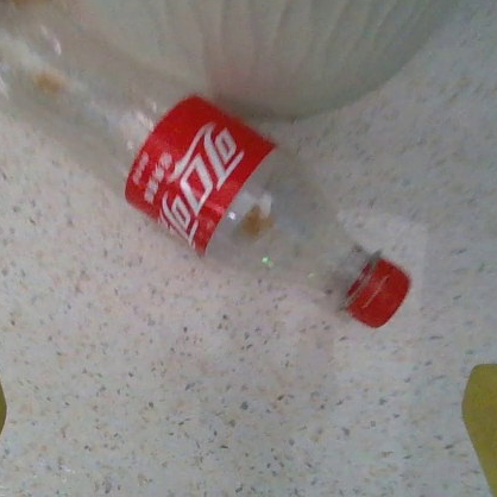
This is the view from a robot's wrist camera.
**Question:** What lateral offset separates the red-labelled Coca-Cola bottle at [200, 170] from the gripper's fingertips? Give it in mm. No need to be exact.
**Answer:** About 12 millimeters to the left, I think.

